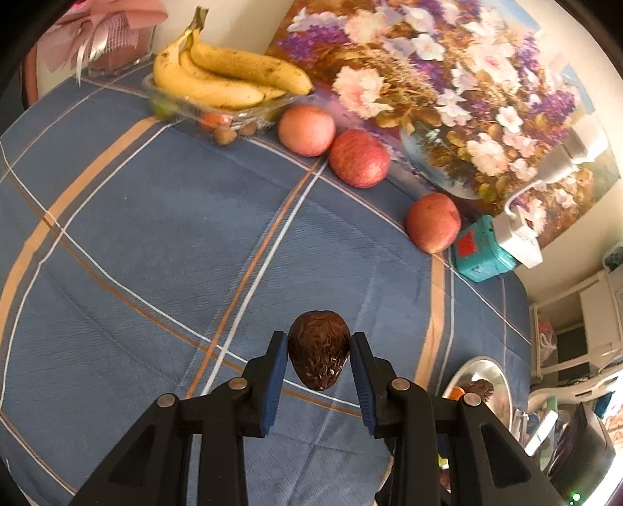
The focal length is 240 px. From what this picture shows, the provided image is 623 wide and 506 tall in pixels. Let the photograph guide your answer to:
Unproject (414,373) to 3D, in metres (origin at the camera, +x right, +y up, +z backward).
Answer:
(0.110, -0.125, -0.216)

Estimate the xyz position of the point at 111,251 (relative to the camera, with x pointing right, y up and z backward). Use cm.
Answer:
(-16.9, 0.5, -15.4)

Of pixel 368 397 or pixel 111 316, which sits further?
pixel 111 316

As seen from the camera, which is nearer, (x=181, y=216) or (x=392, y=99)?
(x=181, y=216)

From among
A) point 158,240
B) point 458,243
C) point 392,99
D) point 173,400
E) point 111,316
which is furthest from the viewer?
point 458,243

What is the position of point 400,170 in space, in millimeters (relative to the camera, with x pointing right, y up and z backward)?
(132, 125, -332)

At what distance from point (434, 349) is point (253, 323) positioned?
202mm

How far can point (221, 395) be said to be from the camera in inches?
2.58

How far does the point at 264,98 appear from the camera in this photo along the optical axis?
0.23m

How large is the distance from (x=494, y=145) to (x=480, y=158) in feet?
0.11

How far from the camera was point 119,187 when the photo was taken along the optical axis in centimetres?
17.8

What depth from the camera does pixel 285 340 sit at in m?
0.11

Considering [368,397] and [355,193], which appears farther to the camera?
[355,193]

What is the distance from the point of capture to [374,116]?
288 mm

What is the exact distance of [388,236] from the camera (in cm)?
28.4

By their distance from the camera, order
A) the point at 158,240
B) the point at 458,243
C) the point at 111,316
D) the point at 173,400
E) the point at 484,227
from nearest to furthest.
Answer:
the point at 173,400 < the point at 111,316 < the point at 158,240 < the point at 484,227 < the point at 458,243

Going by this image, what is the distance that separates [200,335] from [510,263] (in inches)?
15.95

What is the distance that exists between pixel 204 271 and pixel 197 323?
4.3 cm

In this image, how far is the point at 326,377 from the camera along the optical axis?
11.1cm

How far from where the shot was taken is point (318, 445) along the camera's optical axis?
0.15 metres

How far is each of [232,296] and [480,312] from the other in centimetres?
36.2

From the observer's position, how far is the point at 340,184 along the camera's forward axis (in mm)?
293

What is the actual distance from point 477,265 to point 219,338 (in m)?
0.35
